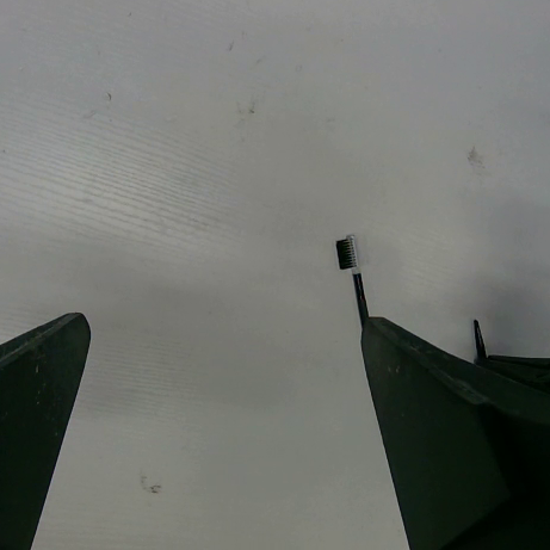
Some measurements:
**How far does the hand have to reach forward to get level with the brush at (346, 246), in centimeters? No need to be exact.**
approximately 15 centimeters

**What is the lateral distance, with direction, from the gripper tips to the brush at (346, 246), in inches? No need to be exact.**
right by 3 inches

